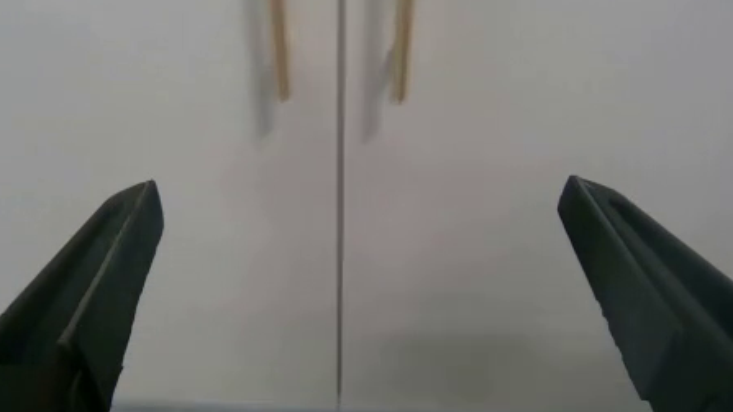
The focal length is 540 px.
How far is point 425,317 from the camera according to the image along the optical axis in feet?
1.817

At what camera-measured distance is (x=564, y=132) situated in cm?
40.3

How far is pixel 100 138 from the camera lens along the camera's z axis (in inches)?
15.33

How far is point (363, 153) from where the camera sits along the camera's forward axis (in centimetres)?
40.9

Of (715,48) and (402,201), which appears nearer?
(715,48)

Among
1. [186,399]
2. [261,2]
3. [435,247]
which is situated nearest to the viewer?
[261,2]

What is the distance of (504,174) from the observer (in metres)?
0.429

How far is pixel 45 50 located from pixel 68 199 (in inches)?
5.36

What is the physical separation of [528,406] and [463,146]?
43.1 centimetres

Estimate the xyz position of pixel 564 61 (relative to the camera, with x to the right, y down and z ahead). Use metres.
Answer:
(0.130, -0.095, 0.366)

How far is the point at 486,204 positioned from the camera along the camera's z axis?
0.449 meters

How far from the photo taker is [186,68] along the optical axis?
35.6cm

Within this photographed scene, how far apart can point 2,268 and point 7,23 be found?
26.2cm

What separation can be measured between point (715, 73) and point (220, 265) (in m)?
0.413

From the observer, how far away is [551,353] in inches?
23.86

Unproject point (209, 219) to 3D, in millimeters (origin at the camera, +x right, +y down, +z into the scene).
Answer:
(-136, 11, 449)

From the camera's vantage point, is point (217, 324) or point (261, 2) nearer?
point (261, 2)

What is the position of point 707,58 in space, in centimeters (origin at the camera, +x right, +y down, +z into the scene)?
(22.3, -9.7, 36.9)

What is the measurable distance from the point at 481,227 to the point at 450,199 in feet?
0.147

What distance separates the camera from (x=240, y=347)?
0.581 meters

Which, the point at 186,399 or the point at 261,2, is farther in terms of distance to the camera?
the point at 186,399

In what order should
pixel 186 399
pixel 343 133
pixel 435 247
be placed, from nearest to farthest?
pixel 343 133, pixel 435 247, pixel 186 399

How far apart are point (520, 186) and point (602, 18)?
0.451 feet
